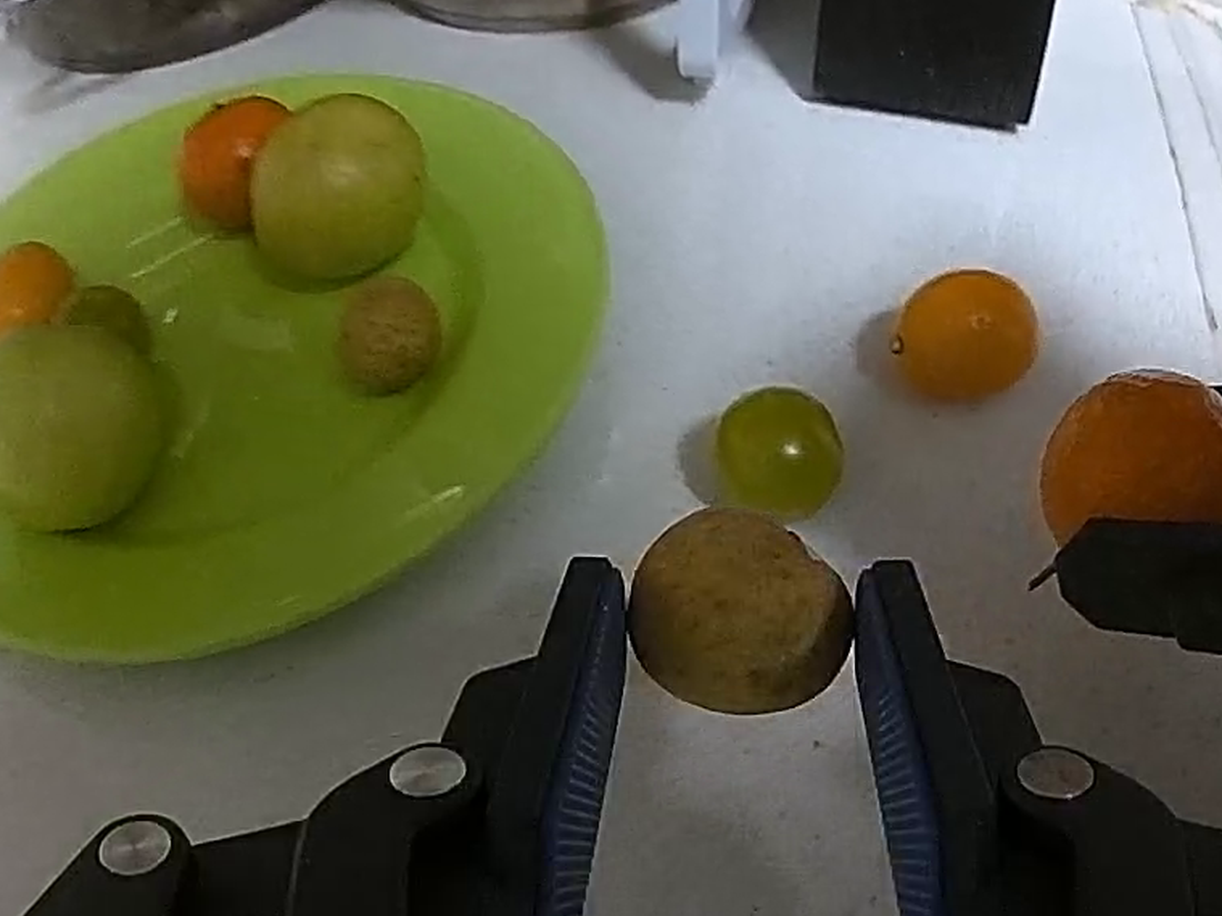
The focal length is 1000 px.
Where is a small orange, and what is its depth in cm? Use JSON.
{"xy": [965, 335], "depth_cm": 23.5}
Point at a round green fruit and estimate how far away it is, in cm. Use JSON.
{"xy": [780, 448], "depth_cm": 20.8}
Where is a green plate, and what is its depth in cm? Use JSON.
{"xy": [430, 533], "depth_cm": 19.3}
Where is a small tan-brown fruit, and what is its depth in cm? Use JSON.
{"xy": [739, 614], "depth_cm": 11.8}
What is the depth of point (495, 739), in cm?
8.3
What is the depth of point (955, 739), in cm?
8.3
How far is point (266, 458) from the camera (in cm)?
21.9
